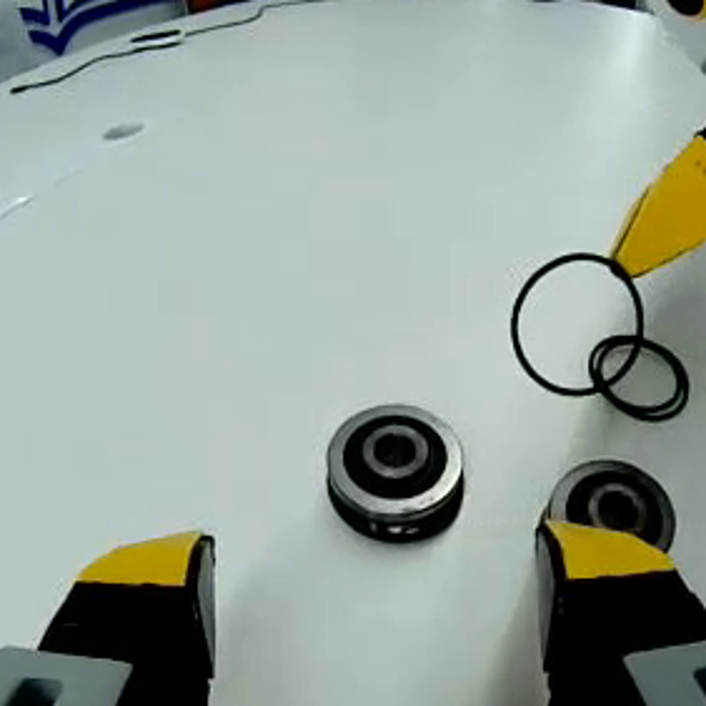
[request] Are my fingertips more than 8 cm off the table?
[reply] No.
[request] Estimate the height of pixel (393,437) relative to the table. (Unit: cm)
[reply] 2.0
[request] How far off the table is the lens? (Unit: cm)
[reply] 15.5
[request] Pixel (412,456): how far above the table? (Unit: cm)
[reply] 1.9
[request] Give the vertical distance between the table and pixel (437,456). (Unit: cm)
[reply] 1.8
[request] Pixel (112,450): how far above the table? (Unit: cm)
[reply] 0.0
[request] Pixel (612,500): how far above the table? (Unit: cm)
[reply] 2.0
